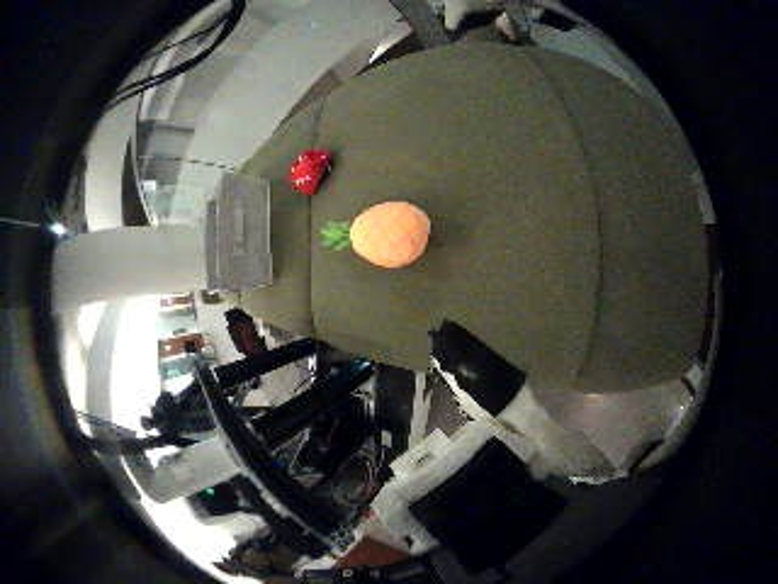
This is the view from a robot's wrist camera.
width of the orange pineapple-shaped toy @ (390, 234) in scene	7.1 centimetres
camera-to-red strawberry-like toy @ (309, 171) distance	31.7 centimetres
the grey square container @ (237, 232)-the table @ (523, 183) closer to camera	the table
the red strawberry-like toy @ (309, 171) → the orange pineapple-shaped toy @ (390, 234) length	26.1 centimetres
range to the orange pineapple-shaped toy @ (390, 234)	20.2 centimetres
